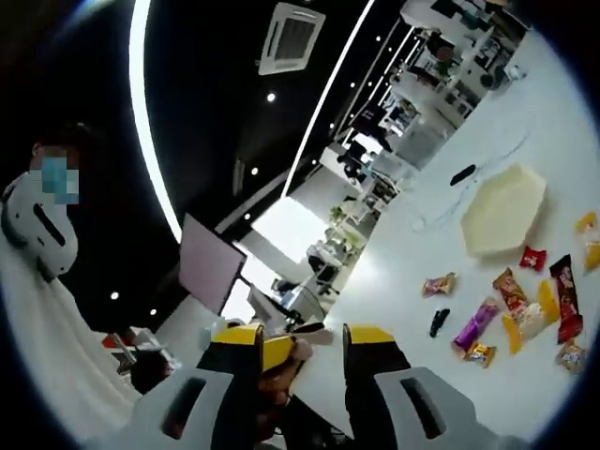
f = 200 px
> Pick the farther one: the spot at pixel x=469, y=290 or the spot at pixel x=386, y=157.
the spot at pixel x=386, y=157
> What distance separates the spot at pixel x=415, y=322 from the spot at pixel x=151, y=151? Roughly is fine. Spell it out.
two hundred one centimetres
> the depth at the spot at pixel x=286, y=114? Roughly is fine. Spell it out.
three hundred thirty-eight centimetres
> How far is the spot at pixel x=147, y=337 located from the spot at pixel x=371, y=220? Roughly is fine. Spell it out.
four hundred fifty-six centimetres
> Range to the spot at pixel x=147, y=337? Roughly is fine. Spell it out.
two hundred two centimetres
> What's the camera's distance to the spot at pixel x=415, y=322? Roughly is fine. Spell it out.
thirty centimetres
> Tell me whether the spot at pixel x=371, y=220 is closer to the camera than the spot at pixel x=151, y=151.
no
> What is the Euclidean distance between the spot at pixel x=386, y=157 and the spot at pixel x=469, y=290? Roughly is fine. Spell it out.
two hundred twenty-six centimetres
